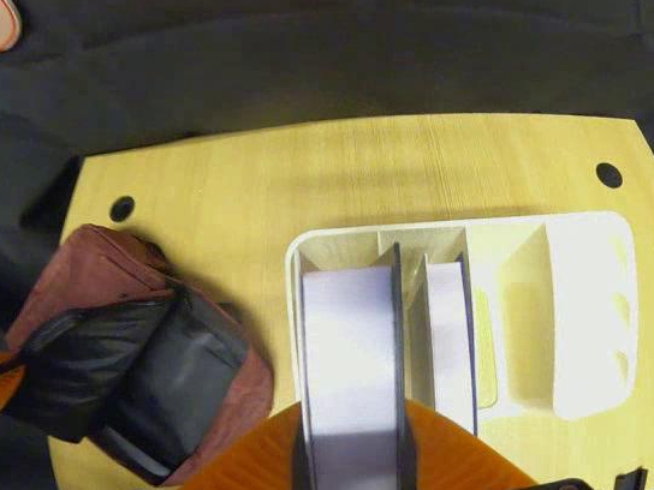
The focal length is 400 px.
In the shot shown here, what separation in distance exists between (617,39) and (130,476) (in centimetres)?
101.2

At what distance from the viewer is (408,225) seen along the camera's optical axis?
0.348 metres

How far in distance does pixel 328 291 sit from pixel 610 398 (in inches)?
14.58

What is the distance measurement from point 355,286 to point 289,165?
528 millimetres

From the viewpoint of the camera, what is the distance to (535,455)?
0.401 metres

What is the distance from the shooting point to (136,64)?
38.8 cm

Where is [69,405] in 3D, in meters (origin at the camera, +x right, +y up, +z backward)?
(-0.291, -0.203, -0.325)

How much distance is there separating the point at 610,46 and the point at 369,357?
0.503 m

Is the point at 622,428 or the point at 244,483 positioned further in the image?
the point at 622,428

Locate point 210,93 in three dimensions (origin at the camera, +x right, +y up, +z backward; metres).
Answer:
(-0.163, 0.239, -0.482)

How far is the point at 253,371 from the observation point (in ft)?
1.519

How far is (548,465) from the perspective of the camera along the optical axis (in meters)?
0.391

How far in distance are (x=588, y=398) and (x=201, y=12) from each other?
596mm

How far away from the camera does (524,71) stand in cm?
41.3

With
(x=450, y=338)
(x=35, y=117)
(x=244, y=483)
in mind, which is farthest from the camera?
(x=35, y=117)

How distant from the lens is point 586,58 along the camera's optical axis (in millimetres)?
355

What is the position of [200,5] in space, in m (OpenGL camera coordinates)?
(-0.128, 0.270, -0.298)

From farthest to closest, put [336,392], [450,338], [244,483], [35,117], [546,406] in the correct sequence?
[35,117]
[546,406]
[450,338]
[336,392]
[244,483]

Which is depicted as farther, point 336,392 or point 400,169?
point 400,169

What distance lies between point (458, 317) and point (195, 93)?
1.508ft

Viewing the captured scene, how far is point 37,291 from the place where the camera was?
18.24 inches

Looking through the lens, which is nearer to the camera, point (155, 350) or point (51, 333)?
point (51, 333)

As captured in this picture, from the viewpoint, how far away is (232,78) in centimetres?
44.7
